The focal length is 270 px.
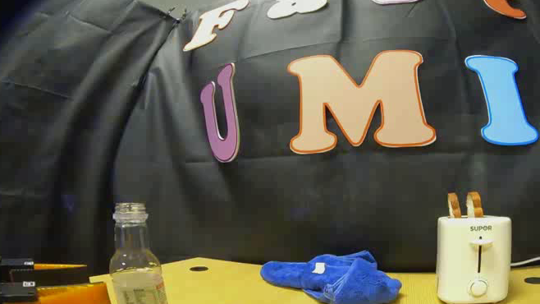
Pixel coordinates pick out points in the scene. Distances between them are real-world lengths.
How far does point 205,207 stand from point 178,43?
2.272ft

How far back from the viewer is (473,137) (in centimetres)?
51.7

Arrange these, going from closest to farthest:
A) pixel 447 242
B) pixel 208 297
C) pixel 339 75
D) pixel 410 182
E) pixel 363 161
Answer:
pixel 447 242
pixel 208 297
pixel 410 182
pixel 363 161
pixel 339 75

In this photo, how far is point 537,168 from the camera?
0.394 metres

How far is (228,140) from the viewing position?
2.637ft

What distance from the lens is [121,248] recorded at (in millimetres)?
232

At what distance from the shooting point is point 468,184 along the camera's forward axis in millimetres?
504

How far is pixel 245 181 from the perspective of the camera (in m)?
0.777

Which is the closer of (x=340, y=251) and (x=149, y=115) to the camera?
(x=340, y=251)

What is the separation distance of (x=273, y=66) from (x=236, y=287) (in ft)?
2.339

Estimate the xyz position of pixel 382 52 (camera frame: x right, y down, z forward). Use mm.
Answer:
(296, -349, 679)

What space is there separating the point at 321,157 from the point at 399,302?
0.447 meters

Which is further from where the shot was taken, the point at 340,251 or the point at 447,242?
the point at 340,251

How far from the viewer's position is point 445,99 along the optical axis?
0.573 m

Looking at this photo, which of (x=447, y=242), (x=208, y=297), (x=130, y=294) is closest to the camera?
(x=130, y=294)

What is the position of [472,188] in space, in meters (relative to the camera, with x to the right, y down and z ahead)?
(0.484, 0.079, 0.495)

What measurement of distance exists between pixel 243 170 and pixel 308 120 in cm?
25.3

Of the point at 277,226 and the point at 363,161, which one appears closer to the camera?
the point at 363,161

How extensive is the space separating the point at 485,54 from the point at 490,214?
53.0 cm

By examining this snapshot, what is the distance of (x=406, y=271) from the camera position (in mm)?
555

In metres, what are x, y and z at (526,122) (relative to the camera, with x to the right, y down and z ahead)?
(0.624, -0.137, 0.435)

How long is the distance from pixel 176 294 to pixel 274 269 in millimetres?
256

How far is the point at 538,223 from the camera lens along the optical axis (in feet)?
1.191
